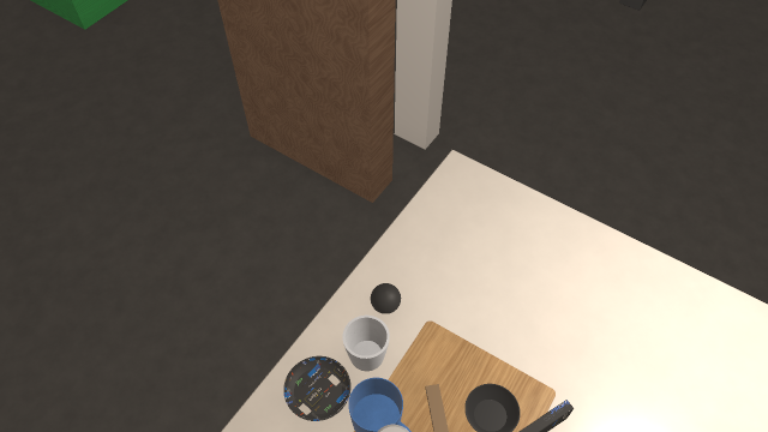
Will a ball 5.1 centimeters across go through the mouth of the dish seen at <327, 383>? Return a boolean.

True

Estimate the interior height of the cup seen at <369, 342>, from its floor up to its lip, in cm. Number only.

6.4

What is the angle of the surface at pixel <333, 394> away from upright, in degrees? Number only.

90

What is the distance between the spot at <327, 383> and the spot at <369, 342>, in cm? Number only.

9.2

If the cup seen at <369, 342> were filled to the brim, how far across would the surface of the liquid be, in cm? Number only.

6.2

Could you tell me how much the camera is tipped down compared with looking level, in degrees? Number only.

54

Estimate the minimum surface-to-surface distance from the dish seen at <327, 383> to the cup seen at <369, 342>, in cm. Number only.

1.4

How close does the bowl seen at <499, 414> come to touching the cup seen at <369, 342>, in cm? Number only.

13.6

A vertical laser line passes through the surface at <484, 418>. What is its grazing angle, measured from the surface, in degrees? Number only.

89

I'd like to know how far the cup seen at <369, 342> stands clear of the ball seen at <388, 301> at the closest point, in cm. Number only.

3.6

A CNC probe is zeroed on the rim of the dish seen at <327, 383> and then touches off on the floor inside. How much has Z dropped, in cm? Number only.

1.3

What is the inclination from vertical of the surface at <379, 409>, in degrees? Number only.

90

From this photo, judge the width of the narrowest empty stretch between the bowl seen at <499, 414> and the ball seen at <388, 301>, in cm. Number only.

17.6

